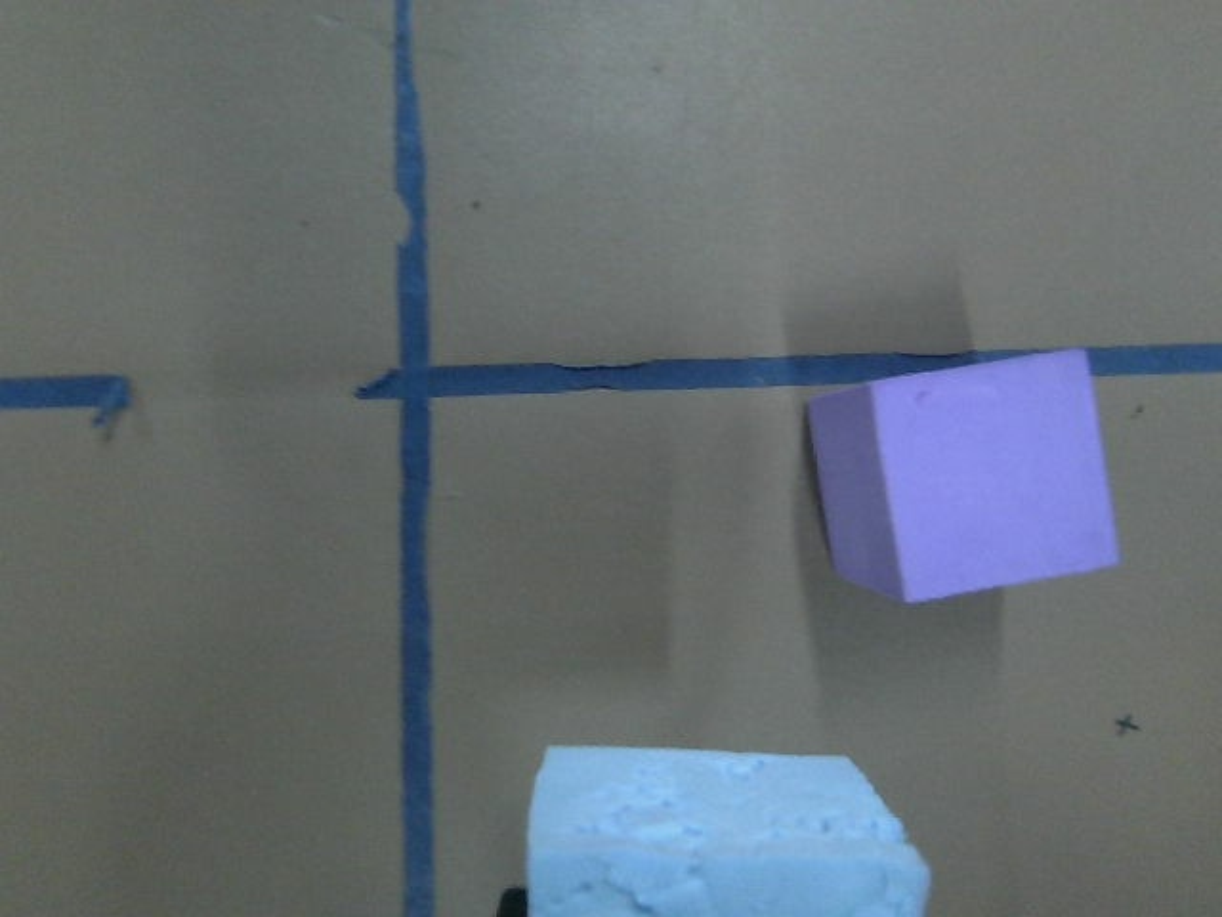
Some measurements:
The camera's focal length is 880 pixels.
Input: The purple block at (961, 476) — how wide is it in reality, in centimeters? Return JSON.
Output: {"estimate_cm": 8.1}
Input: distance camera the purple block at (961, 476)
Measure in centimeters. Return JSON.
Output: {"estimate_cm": 23.4}
